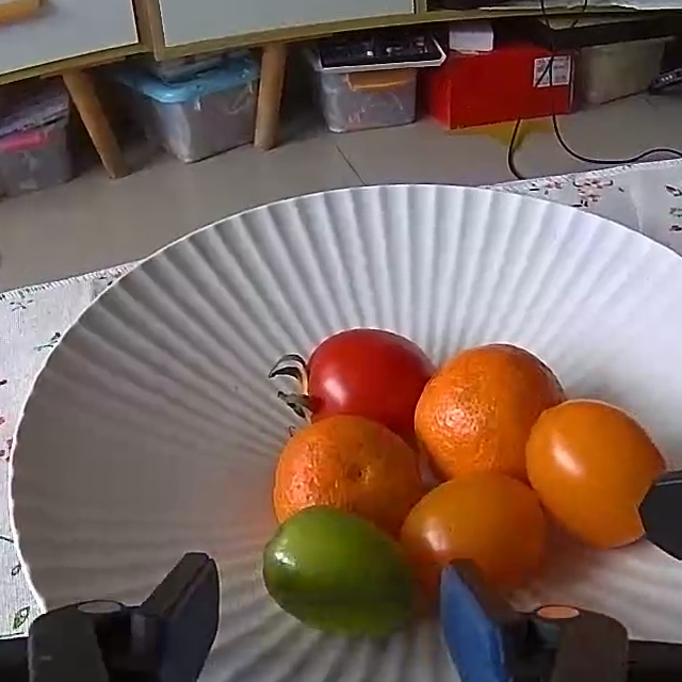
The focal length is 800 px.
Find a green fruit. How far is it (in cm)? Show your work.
Position in the image: (338, 574)
Edge pixels: (263, 553), (414, 591)
Size in pixels = √((414 - 263)² + (591 - 553)²) = 156 px
Real size ≈ 3.4 cm
Depth = focal length × real size / size in pixels = 800 × 3.4 / 156 = 17.4 cm
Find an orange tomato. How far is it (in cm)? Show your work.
Position in the image: (593, 464)
Edge pixels: (569, 532), (612, 406)
Size in pixels = √((612 - 569)² + (532 - 406)²) = 133 px
Real size ≈ 3.1 cm
Depth = focal length × real size / size in pixels = 800 × 3.1 / 133 = 18.6 cm
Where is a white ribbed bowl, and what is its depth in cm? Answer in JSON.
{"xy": [153, 429], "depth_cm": 22.1}
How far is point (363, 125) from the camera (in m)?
1.18
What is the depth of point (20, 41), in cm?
92.6
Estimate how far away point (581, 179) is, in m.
0.36
